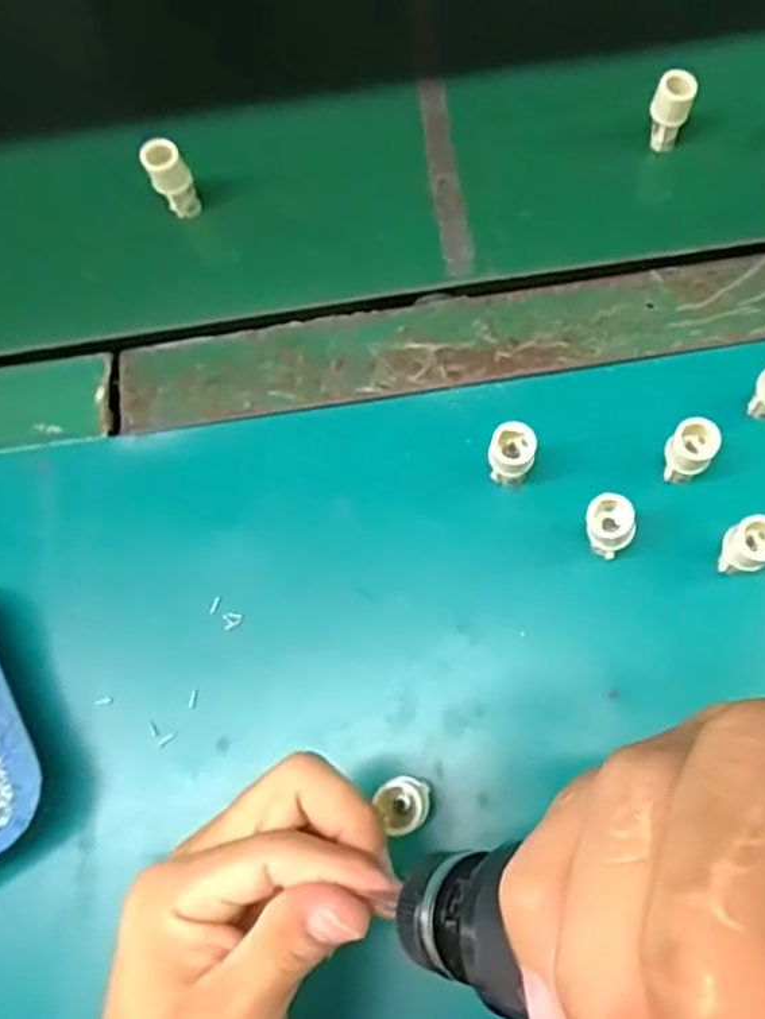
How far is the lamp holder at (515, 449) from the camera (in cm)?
34.8
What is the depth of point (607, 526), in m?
0.327
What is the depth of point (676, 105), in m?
0.413
